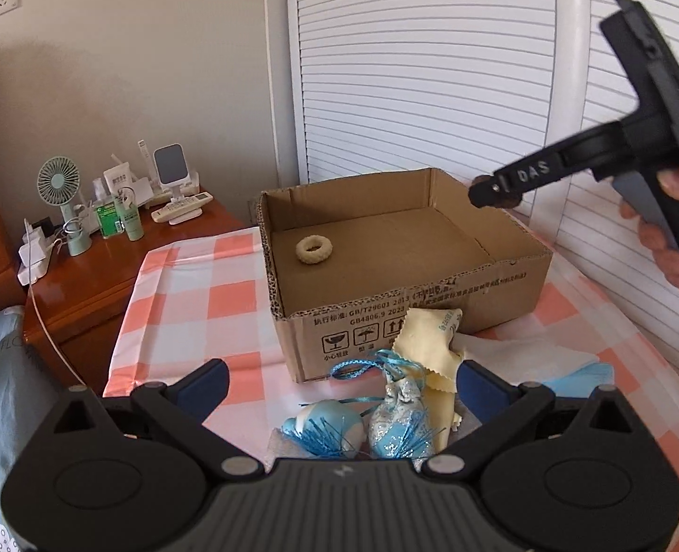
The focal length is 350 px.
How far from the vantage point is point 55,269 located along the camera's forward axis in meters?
0.557

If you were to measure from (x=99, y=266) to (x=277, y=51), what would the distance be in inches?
29.43

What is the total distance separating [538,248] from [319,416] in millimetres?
253

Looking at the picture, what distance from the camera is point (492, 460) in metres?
0.061

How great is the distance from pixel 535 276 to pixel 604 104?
0.279 metres

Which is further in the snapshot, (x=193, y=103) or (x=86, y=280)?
(x=193, y=103)

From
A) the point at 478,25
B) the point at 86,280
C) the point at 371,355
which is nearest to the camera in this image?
the point at 371,355

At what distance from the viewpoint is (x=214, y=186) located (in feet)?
3.195

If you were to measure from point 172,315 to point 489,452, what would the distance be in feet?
1.200

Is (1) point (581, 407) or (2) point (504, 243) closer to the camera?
(1) point (581, 407)

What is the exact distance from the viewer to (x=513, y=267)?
275 millimetres

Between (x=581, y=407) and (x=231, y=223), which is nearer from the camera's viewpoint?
(x=581, y=407)

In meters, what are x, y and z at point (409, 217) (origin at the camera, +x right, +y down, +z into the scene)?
(0.099, -0.082, 0.485)

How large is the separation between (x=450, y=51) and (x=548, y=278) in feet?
1.402

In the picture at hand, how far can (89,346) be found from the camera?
0.506 m

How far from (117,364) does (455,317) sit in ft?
1.066

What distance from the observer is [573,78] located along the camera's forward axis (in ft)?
1.099

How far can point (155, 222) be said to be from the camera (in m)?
0.638

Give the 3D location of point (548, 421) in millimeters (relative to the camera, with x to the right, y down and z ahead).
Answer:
(57, 40, 78)

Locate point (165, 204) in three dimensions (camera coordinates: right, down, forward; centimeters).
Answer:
(-41.2, -17.0, 74.6)

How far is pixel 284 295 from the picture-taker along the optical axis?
353 millimetres

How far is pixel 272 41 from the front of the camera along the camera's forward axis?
2.716 feet

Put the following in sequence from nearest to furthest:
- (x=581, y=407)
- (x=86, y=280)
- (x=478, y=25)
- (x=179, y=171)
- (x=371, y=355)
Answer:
(x=581, y=407), (x=371, y=355), (x=478, y=25), (x=86, y=280), (x=179, y=171)
